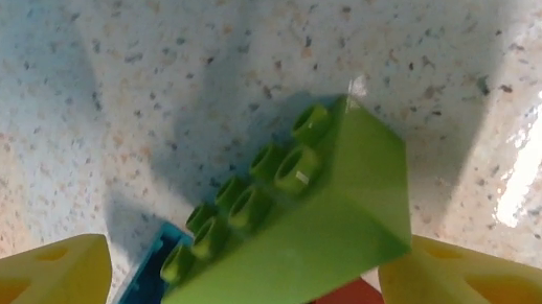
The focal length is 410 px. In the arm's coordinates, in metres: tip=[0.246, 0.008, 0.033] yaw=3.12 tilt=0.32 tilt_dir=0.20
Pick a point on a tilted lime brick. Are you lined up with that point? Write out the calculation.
Tilted lime brick: pixel (310, 235)
Spot straight below the gripper: (244, 254)
Error right in the picture: about 0.015 m
Error up in the picture: about 0.018 m
Picture right, in the arm's axes = (cos(yaw), sin(yaw)) = (cos(3.12), sin(3.12)) = (-1.000, 0.022)
Picture up, in the arm's axes = (-sin(yaw), cos(yaw)) = (-0.022, -1.000)
Move = error right * picture right + error up * picture up = 0.015 * (-1.000, 0.022) + 0.018 * (-0.022, -1.000) = (-0.015, -0.018) m
Goal = tip + move = (0.246, 0.008) + (-0.015, -0.018) = (0.231, -0.010) m
Length of the move = sqrt((-0.015)^2 + (-0.018)^2) = 0.023 m
Lined up (within 0.02 m)? 0.023 >= 0.02, so no
